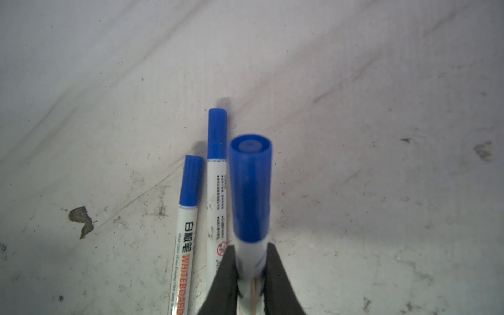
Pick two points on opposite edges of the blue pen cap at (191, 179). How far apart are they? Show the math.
Actual size ~ 3.5 cm
Endpoints: (188, 206), (195, 156)
Size in the image = sqrt((195 - 188)**2 + (206 - 156)**2) = 50 px
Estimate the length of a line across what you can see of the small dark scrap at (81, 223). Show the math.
Actual size ~ 2.6 cm
Endpoints: (74, 208), (87, 233)
Size in the image = sqrt((87 - 74)**2 + (233 - 208)**2) = 28 px
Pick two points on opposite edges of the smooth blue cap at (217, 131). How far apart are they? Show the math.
Actual size ~ 3.4 cm
Endpoints: (216, 158), (218, 108)
Size in the image = sqrt((218 - 216)**2 + (158 - 108)**2) = 50 px
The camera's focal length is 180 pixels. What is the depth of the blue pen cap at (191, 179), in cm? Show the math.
Depth = focal length * actual size / size in the image = 180 * 3.5 / 50 = 12.6 cm
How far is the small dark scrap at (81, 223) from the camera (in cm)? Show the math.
Depth = focal length * actual size / size in the image = 180 * 2.6 / 28 = 16.7 cm
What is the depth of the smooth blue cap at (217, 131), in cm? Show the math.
Depth = focal length * actual size / size in the image = 180 * 3.4 / 50 = 12.2 cm
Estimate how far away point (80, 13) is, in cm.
17.8
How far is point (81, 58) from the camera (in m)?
0.175
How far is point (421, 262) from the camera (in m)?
0.102
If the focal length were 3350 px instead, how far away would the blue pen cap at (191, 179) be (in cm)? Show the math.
Depth = focal length * actual size / size in the image = 3350 * 3.5 / 50 = 234.5 cm
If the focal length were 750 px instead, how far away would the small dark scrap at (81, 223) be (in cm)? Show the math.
Depth = focal length * actual size / size in the image = 750 * 2.6 / 28 = 69.6 cm
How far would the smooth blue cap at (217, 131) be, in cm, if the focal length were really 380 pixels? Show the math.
Depth = focal length * actual size / size in the image = 380 * 3.4 / 50 = 25.8 cm
